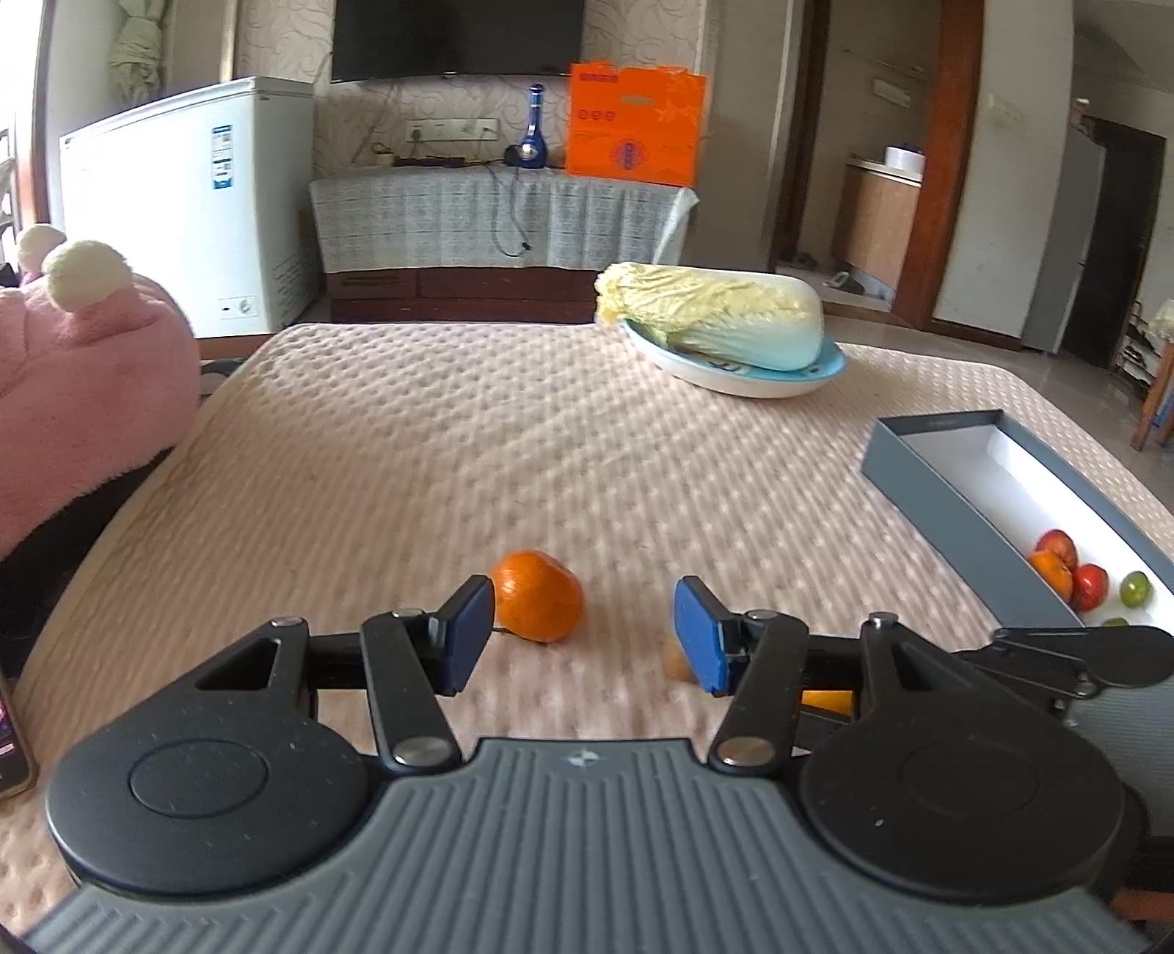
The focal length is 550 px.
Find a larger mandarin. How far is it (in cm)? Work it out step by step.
Pixel: (538, 598)
Endpoints: (534, 549), (543, 644)
Size in the image = sqrt((543 - 534)**2 + (644 - 549)**2) = 95 px
Real size ~ 3.9 cm
Depth = focal length * real size / size in the image = 550 * 3.9 / 95 = 22.6 cm
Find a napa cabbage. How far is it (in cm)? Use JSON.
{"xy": [719, 315], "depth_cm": 43.2}
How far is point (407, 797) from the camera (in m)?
0.05
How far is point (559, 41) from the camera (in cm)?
152.2
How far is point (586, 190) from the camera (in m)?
1.54
